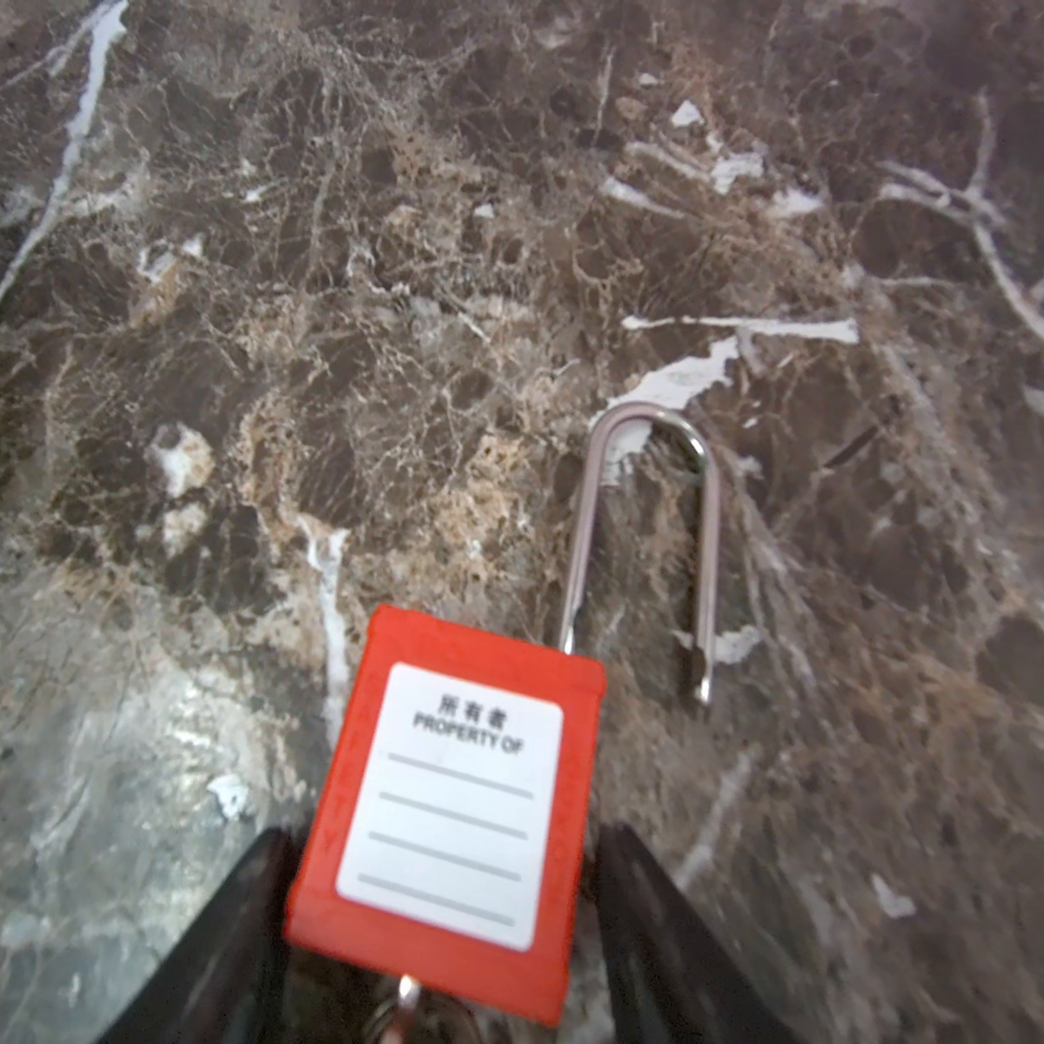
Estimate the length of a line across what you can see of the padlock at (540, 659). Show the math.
Actual size ≈ 10.4 cm
Edges: (442, 991), (615, 407)
Size in the image = √((615 - 442)² + (991 - 407)²) = 609 px
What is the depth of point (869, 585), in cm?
11.8
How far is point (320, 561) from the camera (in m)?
0.118
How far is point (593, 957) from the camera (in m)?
0.095
